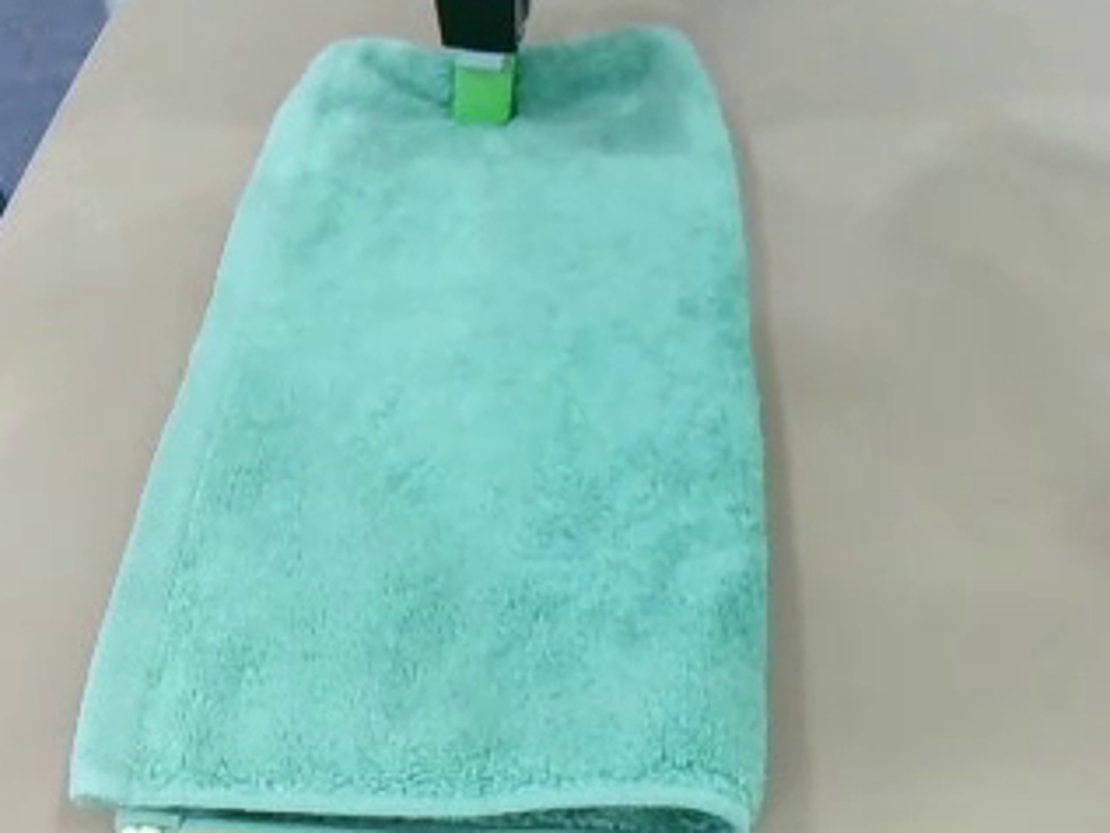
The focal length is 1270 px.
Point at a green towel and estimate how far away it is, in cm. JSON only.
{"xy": [435, 603], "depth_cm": 34.2}
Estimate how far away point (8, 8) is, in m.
2.191
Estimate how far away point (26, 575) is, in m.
0.349
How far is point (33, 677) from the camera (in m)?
0.330
